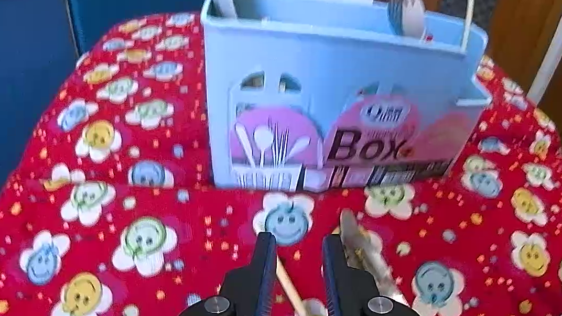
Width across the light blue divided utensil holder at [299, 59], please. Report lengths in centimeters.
approx. 12.2 centimeters
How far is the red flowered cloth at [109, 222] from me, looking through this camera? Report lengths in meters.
approx. 0.175 meters
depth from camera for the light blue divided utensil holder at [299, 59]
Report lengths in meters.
approx. 0.151 meters
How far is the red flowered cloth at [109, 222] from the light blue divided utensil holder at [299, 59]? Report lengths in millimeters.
approx. 150 millimeters
